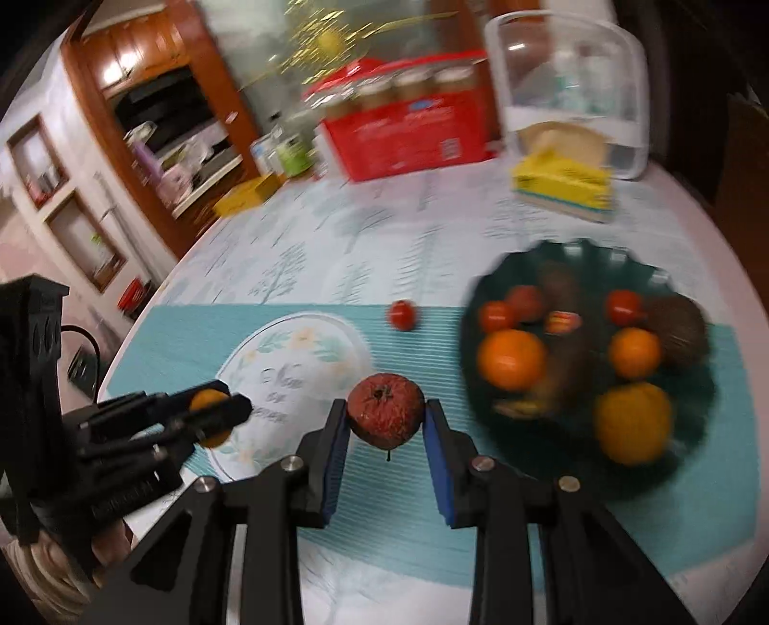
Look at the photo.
<question>Would the wrinkly red fruit at (x=386, y=408) turn out narrow enough for fingers spreading to 3 in?</question>
<answer>Yes.</answer>
<question>Where is the green fruit dish at (x=567, y=255) vertically in the frame compared to the wrinkly red fruit at (x=386, y=408), up or down?</question>
<answer>up</answer>
<question>In this wrist-camera image, is the wrinkly red fruit at (x=386, y=408) farther from the camera than the green fruit dish at (x=567, y=255) or closer to it?</question>
<answer>closer</answer>
<question>In the wrist camera image, does the green fruit dish at (x=567, y=255) need to be moved right or left to be at the wrinkly red fruit at (x=386, y=408)?</question>
<answer>left</answer>
